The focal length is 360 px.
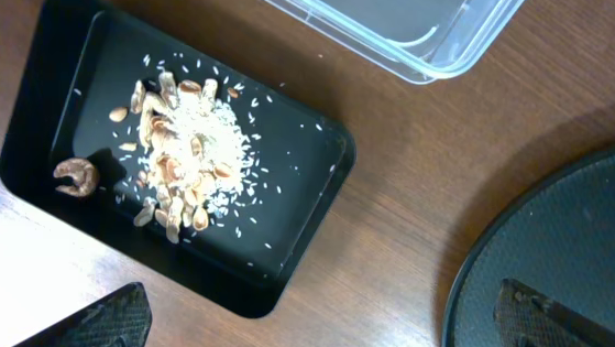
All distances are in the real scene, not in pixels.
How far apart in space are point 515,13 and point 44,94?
393 mm

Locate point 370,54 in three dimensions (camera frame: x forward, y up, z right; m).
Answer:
(0.289, 0.097, 0.051)

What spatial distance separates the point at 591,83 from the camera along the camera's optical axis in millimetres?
269

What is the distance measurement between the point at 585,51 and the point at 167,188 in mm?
366

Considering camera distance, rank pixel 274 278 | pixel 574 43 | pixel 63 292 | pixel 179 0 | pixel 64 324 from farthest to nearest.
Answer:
pixel 63 292 → pixel 274 278 → pixel 179 0 → pixel 574 43 → pixel 64 324

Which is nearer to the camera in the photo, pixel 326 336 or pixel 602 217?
pixel 602 217

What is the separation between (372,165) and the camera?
30.8 centimetres

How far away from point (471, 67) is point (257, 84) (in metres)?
0.172

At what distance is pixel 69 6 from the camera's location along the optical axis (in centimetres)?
29.3

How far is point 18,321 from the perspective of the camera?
40.1 cm

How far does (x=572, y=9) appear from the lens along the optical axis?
26.2cm

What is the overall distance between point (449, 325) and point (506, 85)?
0.216 meters

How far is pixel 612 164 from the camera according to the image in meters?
0.273

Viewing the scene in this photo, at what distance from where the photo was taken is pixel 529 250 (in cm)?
29.7

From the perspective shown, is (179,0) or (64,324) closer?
(64,324)

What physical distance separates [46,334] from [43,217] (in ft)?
1.219

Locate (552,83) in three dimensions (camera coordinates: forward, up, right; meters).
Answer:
(0.273, 0.072, 0.196)

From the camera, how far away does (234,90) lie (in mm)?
309

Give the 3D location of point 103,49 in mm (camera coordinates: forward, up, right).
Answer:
(319, 108, -177)

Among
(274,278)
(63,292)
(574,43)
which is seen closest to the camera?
(574,43)

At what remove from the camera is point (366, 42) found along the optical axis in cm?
28.6

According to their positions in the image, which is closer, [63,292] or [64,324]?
[64,324]

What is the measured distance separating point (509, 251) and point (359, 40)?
0.221 metres
